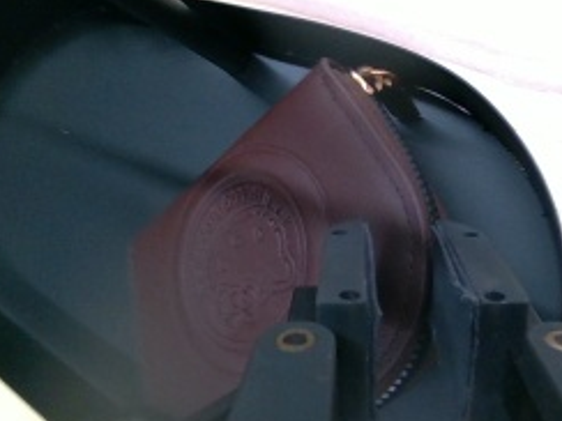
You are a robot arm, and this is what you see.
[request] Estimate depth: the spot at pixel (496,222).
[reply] 14.2 cm
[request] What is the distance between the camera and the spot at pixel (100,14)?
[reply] 25.2 cm
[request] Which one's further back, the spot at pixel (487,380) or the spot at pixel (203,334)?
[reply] the spot at pixel (203,334)
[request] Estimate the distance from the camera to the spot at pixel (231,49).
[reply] 19.3 cm
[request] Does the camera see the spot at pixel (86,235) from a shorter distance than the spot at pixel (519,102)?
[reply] no
